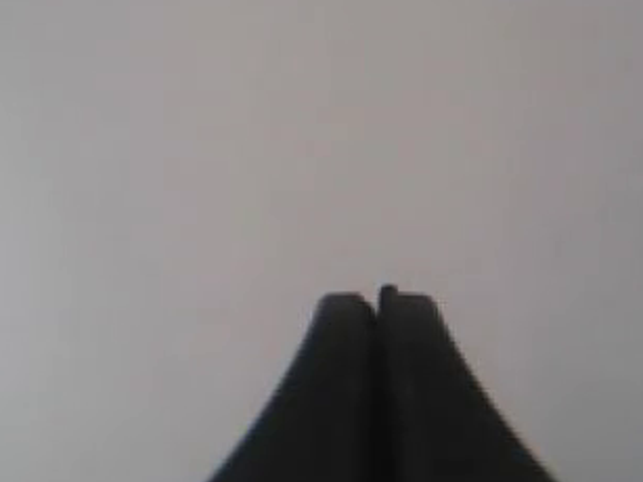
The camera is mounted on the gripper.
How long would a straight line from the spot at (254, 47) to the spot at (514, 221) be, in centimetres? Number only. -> 10.9
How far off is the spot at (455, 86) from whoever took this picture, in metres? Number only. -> 0.319
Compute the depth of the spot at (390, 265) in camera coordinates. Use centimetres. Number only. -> 27.9
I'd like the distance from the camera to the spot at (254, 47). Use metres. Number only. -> 0.338
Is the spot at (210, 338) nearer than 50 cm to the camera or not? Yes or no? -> Yes.
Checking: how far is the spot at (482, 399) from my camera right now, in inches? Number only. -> 3.6
